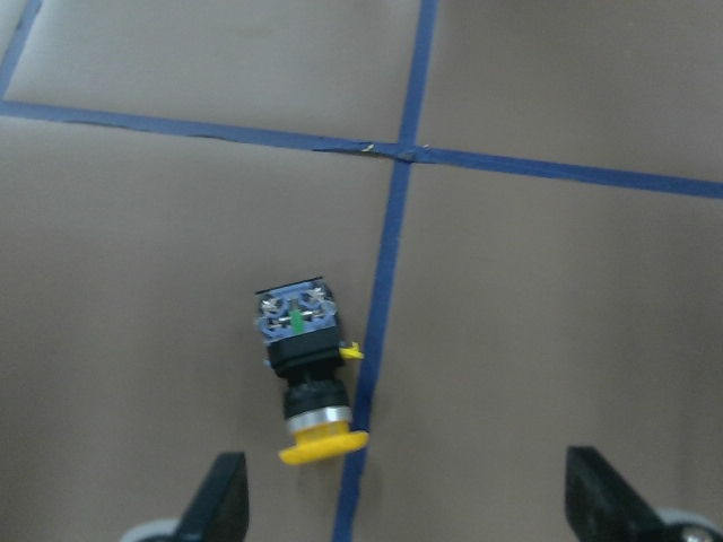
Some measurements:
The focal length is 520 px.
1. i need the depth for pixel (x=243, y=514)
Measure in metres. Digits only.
0.142
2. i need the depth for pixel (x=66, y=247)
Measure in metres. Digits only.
0.276
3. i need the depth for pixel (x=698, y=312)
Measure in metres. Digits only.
0.260
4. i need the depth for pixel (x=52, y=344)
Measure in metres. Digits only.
0.261
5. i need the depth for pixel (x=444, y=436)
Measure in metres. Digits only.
0.245
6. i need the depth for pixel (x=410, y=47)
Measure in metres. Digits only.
0.309
